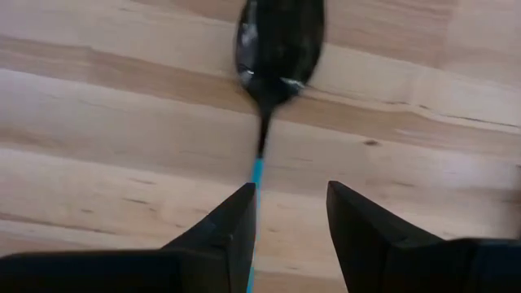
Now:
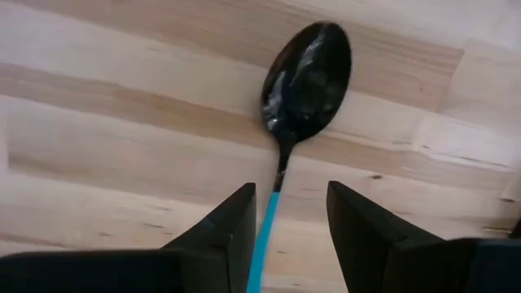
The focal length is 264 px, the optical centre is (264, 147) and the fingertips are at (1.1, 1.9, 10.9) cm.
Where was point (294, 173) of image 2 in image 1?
[278, 138]
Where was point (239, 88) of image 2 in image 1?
[212, 47]
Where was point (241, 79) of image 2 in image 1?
[213, 37]
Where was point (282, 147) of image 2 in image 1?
[262, 111]
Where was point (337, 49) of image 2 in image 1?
out of view
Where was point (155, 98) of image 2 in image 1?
[128, 62]
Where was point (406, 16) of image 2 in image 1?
out of view
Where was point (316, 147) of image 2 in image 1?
[299, 110]
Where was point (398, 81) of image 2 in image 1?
[384, 32]
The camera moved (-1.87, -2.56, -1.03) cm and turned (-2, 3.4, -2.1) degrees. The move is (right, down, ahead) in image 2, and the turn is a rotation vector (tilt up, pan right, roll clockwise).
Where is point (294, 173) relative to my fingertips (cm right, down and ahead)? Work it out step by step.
Same point in image 1: (278, 138)
Lens distortion: small
With the camera's turn undone = (278, 138) rotated by (2, -3.4, 2.1) degrees = (263, 129)
Parallax in y = 129 - 173 = -44 px
Pixels from centre = 129 - 147 = -18 px
Depth = (focal length · move down - pixels from centre · move ahead) / parallax = (264 · (-2.56) - (-18) · (-1.03)) / (-44) = (-675.84 - 18.54) / (-44) = -694.38 / (-44) = 15.8 cm
Right of the camera = (x - centre x) · depth / focal length = (294 - 264) · 15.8 / 264 = 1.8 cm
Down from the camera = (y - centre y) · depth / focal length = (173 - 147) · 15.8 / 264 = 1.6 cm
Offset = (right, down, depth) - fingertips = (1.8, 1.6, 15.8) - (1.1, 1.9, 10.9) = (0.7, -0.3, 4.9) cm
Would closing now pinch that exact spot? no
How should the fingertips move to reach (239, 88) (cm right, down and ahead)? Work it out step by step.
Same point in image 1: (212, 47)
Lens distortion: small
With the camera's turn undone = (212, 47) rotated by (2, -3.4, 2.1) degrees = (199, 33)
Parallax in y = 33 - 88 = -55 px
Pixels from centre = 33 - 147 = -114 px
Depth = (focal length · move down - pixels from centre · move ahead) / parallax = (264 · (-2.56) - (-114) · (-1.03)) / (-55) = (-675.84 - 117.42) / (-55) = -793.26 / (-55) = 14.4 cm
Right of the camera = (x - centre x) · depth / focal length = (239 - 264) · 14.4 / 264 = -1.4 cm
Down from the camera = (y - centre y) · depth / focal length = (88 - 147) · 14.4 / 264 = -3.2 cm
Offset = (right, down, depth) - fingertips = (-1.4, -3.2, 14.4) - (1.1, 1.9, 10.9) = (-2.5, -5.1, 3.5) cm
Would closing now pinch that exact spot? no
